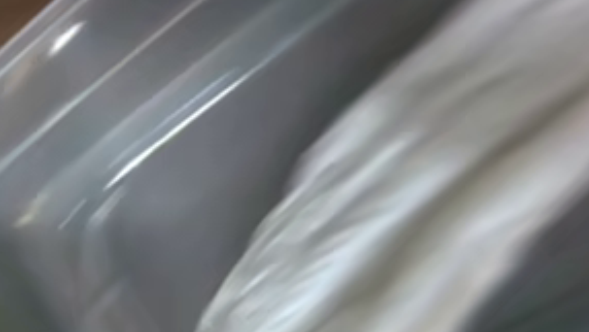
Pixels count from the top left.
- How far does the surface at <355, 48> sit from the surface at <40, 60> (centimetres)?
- 11.7 centimeters
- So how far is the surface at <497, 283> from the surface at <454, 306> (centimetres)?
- 1.5 centimeters
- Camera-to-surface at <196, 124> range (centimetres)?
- 23.4 centimeters
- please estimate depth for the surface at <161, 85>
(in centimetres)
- 23.7 centimeters
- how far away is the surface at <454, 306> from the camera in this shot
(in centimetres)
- 21.6 centimeters
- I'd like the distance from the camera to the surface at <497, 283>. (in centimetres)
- 21.4 centimeters
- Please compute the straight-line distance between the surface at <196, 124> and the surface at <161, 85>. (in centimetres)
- 1.9 centimeters
